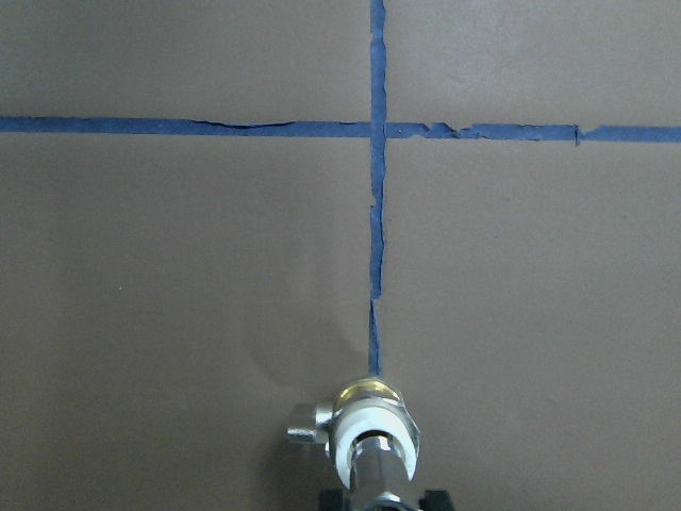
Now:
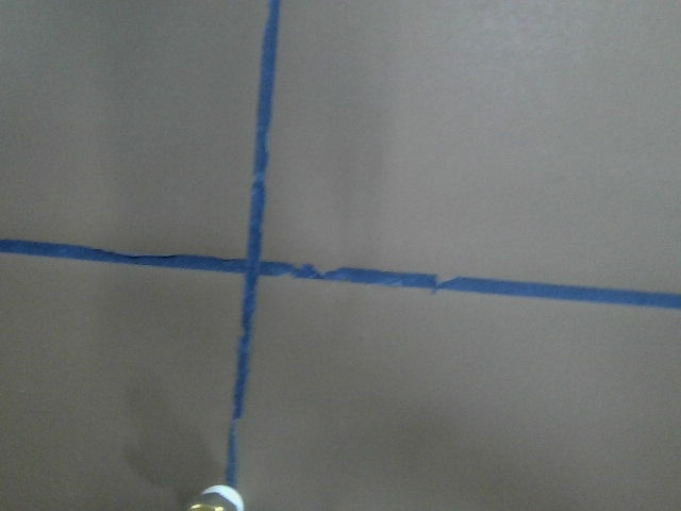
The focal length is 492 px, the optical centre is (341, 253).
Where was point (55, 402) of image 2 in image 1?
[161, 301]
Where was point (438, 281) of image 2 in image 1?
[581, 132]
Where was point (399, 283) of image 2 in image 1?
[539, 135]
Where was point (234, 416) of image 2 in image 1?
[373, 296]
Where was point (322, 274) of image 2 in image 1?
[456, 132]
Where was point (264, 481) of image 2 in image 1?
[412, 367]
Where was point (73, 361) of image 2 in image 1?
[181, 250]
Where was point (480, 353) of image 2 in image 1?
[631, 203]
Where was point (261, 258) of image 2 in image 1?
[387, 119]
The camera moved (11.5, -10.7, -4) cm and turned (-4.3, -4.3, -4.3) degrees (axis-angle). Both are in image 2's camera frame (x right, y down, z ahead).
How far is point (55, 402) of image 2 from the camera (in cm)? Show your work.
Match in image 1: (161, 301)
Lens distortion: small
With the camera's turn undone = (161, 301) rotated by (4.3, 4.3, 4.3) degrees = (201, 251)
Disparity in y = 251 - 402 = -151 px
Pixels from centre = 251 - 253 = -2 px
Depth = (focal length * move down - pixels from centre * move ahead) / disparity = (492 * (-10.7) - (-2) * (-4)) / (-151) = (-5264.4 - 8) / (-151) = -5272.4 / (-151) = 34.9 cm
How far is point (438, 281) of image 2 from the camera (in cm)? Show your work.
Match in image 1: (581, 132)
Lens distortion: small
With the camera's turn undone = (581, 132) rotated by (4.3, 4.3, 4.3) degrees = (645, 107)
Disparity in x = 645 - 438 = 207 px
Pixels from centre = 645 - 341 = 304 px
Depth = (focal length * move right - pixels from centre * move ahead) / disparity = (492 * 11.5 - 304 * (-4)) / 207 = (5658 - (-1216)) / 207 = 6874 / 207 = 33.2 cm
